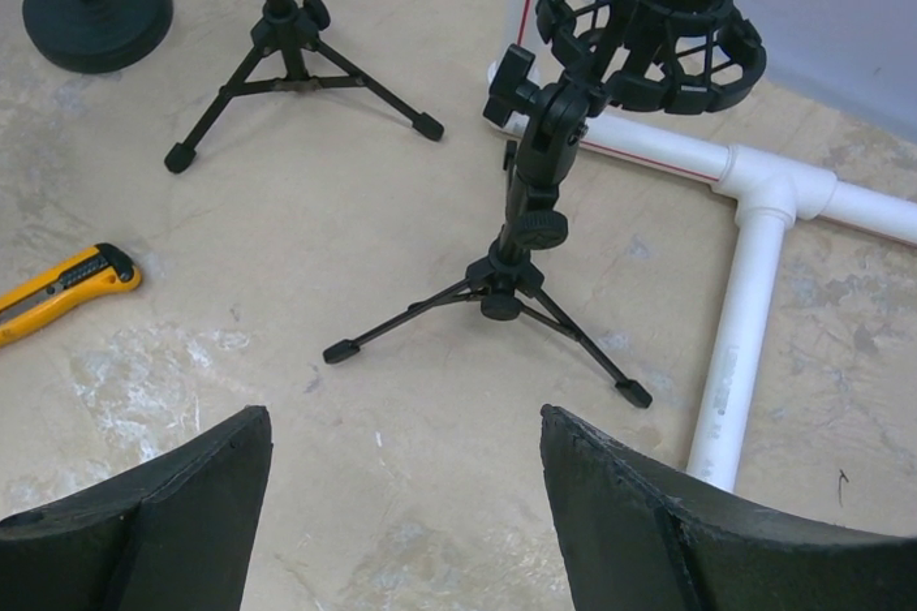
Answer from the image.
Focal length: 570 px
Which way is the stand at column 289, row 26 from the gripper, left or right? Looks like left.
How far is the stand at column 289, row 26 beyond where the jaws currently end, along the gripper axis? Around 11.6 in to go.
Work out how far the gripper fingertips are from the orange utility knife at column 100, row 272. 11.7 in away.
